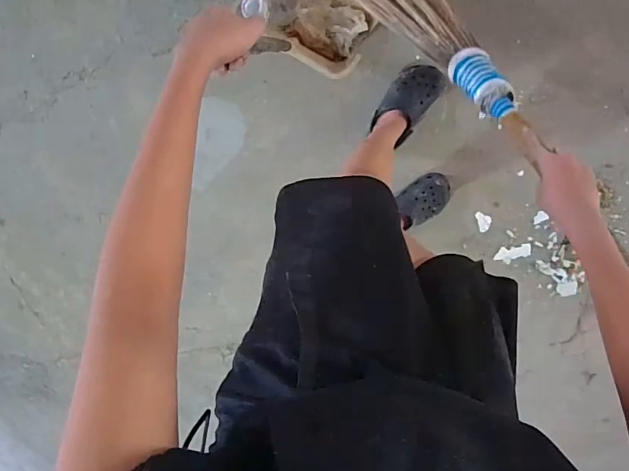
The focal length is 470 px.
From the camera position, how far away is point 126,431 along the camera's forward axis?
204mm

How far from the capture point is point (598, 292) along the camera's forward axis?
37.3cm

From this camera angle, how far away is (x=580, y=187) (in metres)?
0.416

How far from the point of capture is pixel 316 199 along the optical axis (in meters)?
0.644

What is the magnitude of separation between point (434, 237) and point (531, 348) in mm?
559

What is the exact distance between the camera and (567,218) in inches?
16.66

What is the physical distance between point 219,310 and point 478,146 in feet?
2.816

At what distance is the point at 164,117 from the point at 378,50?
755mm

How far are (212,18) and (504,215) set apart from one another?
0.958m

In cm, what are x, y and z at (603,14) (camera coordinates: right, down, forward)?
(61.4, -50.9, 80.6)

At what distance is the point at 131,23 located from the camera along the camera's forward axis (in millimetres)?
1004

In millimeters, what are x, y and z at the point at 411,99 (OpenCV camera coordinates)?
(206, -303, 989)

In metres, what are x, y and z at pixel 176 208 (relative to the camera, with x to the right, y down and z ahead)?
(-0.102, -0.020, 0.332)

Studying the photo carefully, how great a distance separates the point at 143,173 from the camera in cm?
32.0

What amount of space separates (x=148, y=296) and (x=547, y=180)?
0.412m

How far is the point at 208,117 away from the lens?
1.092 m

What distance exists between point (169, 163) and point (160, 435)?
0.634 feet

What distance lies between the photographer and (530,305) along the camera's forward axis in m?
1.260
